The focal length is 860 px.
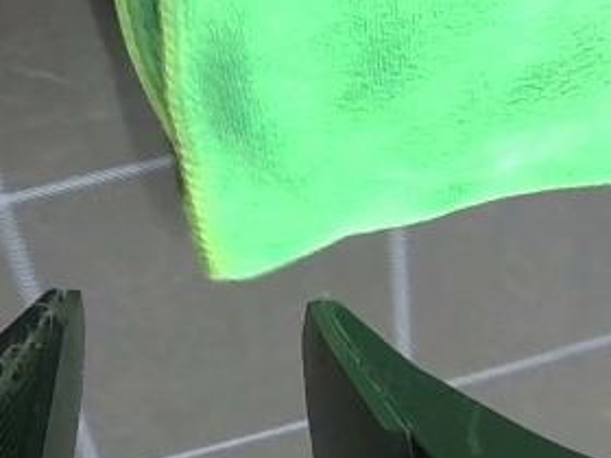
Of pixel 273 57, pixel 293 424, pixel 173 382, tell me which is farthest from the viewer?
pixel 293 424

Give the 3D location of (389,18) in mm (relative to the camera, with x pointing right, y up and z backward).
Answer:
(18, 47, -193)

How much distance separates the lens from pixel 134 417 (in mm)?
264

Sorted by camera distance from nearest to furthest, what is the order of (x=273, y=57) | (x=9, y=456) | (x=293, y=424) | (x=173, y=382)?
(x=9, y=456), (x=273, y=57), (x=173, y=382), (x=293, y=424)

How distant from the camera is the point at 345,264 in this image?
254 millimetres

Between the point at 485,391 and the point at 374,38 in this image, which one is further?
the point at 485,391

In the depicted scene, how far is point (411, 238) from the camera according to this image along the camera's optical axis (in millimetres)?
255

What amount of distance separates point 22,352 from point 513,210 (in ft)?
0.597

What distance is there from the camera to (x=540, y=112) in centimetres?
21.7

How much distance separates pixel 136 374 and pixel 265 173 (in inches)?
3.41

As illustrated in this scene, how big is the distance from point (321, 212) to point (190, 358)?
70 mm

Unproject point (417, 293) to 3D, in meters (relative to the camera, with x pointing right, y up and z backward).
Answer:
(0.034, -0.019, -0.268)

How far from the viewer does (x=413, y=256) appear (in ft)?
0.851

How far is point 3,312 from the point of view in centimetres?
22.9

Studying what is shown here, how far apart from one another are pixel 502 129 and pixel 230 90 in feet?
0.233

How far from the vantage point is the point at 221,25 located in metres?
0.181

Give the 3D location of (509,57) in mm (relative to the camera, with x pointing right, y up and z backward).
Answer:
(47, 40, -206)

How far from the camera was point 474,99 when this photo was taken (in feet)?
0.689

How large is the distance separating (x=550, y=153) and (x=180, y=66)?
0.101 m

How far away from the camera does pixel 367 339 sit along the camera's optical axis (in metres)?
0.121

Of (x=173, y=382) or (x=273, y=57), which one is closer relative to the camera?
(x=273, y=57)

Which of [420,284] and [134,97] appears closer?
[134,97]

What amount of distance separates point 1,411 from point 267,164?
0.120m
